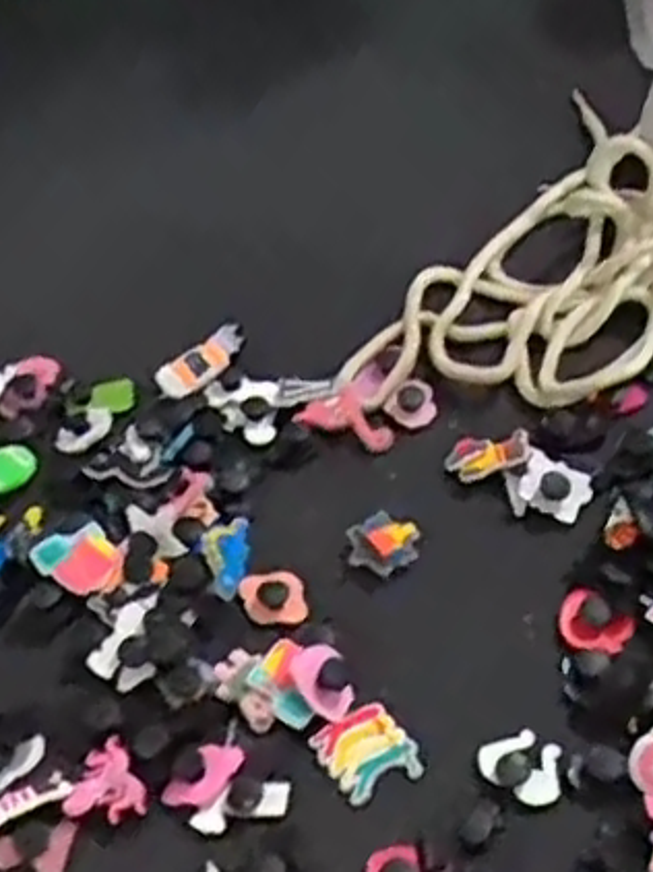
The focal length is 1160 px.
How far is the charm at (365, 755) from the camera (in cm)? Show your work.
Endpoints: (328, 775), (408, 733)
Real span: about 3.0 cm
Span in the image = sqrt((408 - 328)^2 + (775 - 733)^2) = 90 px
Depth = focal length * real span / span in the image = 1160 * 3.0 / 90 = 38.7 cm
